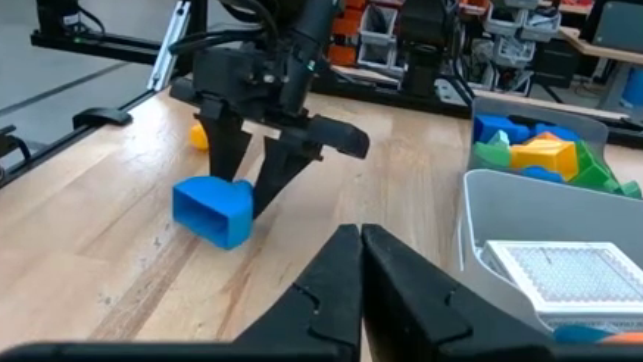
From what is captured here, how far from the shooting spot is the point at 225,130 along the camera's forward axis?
0.400m

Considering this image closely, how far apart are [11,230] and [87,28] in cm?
59.1

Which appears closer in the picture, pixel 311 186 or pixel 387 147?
pixel 311 186

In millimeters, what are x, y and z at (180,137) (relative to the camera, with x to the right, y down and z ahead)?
(-159, -49, 533)

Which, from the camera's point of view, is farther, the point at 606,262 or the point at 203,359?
the point at 606,262

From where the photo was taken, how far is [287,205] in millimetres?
439

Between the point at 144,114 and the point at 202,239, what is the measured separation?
0.269 meters

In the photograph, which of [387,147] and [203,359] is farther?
[387,147]

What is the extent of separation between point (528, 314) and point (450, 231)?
0.189m

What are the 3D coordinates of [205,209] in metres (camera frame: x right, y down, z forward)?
(-0.090, 0.022, 0.370)

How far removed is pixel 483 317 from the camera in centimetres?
6.4

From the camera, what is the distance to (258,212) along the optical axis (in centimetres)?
39.5

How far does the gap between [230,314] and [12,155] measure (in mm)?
328

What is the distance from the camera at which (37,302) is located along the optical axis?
11.75 inches

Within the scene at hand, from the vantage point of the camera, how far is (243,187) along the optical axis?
388 mm

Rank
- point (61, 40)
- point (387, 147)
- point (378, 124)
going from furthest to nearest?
point (61, 40) → point (378, 124) → point (387, 147)

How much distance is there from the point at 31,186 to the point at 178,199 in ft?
0.480

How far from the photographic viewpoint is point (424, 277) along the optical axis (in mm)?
77

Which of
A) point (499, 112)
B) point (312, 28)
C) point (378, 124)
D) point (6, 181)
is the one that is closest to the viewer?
point (312, 28)

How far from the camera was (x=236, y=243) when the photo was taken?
0.372 meters

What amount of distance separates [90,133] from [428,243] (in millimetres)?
377

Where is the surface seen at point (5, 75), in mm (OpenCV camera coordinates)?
(-1902, -633, 2785)

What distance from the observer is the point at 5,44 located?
3.244 metres
